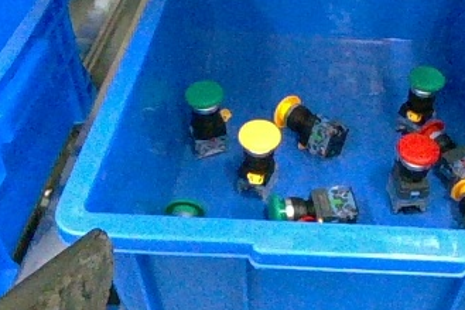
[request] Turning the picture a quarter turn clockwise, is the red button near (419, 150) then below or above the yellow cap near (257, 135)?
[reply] below
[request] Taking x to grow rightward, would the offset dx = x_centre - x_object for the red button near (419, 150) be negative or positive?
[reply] negative
